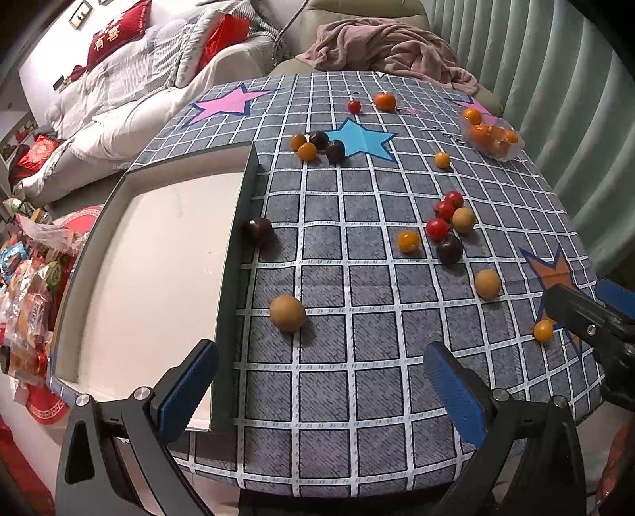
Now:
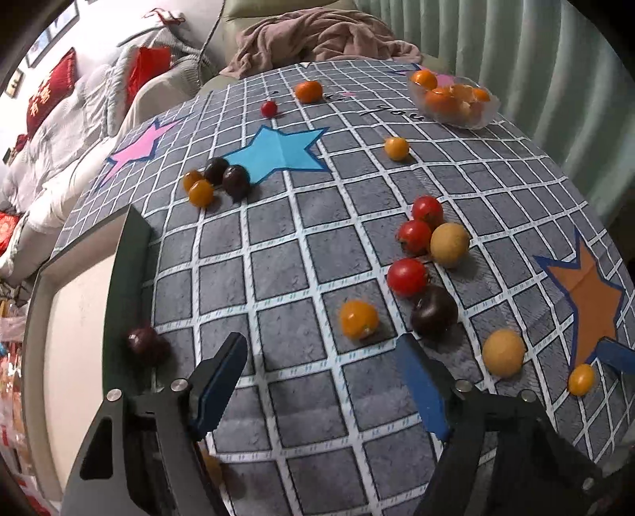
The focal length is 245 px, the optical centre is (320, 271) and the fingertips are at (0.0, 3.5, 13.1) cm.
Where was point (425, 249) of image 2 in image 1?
[449, 220]
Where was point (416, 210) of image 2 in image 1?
[447, 197]
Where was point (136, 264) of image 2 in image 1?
[252, 182]
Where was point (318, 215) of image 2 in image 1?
[388, 186]
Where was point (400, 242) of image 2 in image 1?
[435, 211]
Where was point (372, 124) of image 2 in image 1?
[428, 139]
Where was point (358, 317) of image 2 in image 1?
[409, 237]
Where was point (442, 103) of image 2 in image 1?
[480, 137]
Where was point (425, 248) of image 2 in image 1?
[449, 219]
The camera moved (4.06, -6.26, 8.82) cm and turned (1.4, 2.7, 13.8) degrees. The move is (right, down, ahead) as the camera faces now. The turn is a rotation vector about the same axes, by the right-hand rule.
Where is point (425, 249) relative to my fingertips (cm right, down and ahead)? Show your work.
Match in image 1: (449, 220)
Lens distortion: too large to triangulate
Depth ≈ 13.8 cm
Right of the camera ≈ 6.3 cm
Down from the camera ≈ -1.3 cm
Offset = (right, down, depth) - fingertips = (6.3, -1.3, 13.8) - (0.0, 3.5, 13.1) = (6.3, -4.8, 0.7) cm
Would the fingertips close on that exact spot? no
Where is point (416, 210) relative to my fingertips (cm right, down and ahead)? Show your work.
Match in image 1: (447, 197)
Lens distortion: too large to triangulate
Depth ≈ 14.7 cm
Right of the camera ≈ 6.2 cm
Down from the camera ≈ -4.0 cm
Offset = (right, down, depth) - fingertips = (6.2, -4.0, 14.7) - (0.0, 3.5, 13.1) = (6.2, -7.5, 1.6) cm
Would the fingertips close on that exact spot? no
